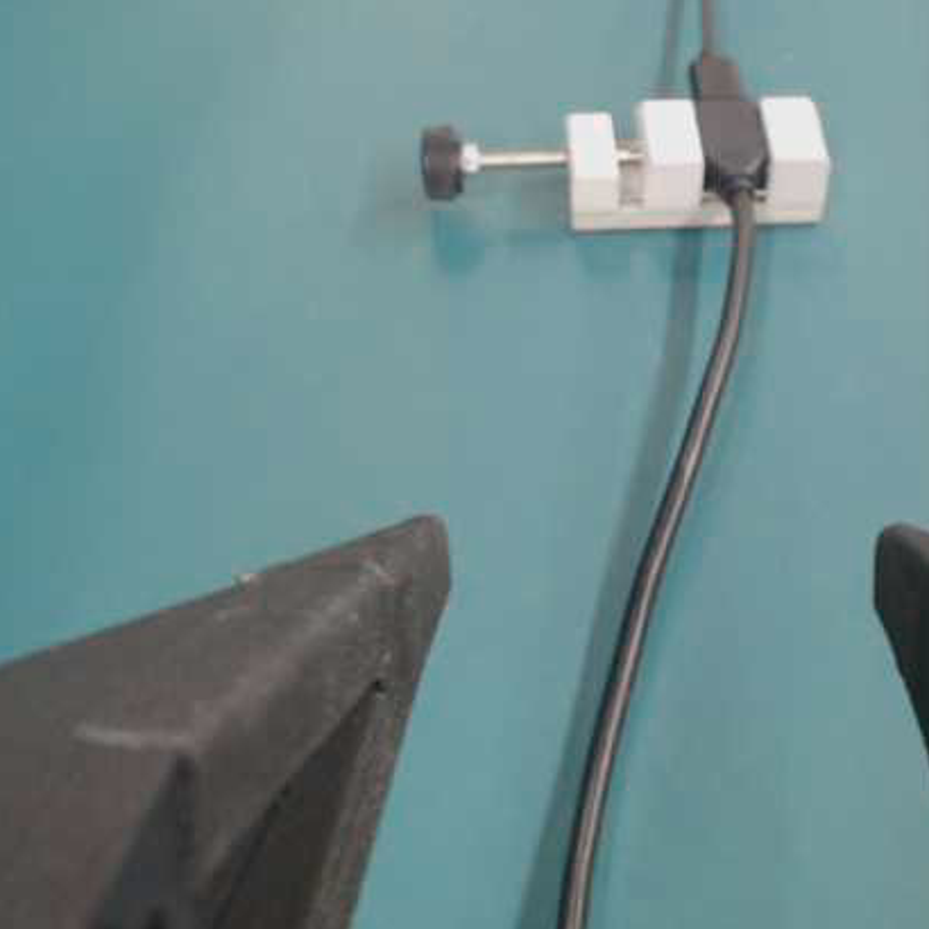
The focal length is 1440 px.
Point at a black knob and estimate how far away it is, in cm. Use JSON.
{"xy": [440, 148], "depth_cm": 34.6}
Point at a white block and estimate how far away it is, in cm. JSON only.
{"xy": [671, 159], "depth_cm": 34.3}
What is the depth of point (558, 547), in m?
0.31
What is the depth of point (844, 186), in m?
0.36
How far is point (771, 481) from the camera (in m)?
0.32
